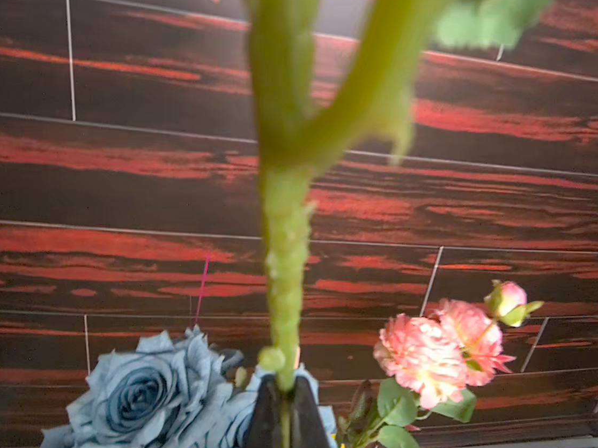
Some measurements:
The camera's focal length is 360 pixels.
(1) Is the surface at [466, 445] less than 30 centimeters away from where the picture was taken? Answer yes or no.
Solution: No.
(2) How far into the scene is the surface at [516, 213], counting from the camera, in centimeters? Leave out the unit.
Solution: 50.7
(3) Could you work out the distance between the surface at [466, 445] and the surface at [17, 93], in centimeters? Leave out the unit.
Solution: 84.4
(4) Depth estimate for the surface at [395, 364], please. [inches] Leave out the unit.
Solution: 12.6
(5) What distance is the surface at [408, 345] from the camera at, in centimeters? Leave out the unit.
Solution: 31.7
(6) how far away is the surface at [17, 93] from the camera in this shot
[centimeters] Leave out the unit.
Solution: 32.3
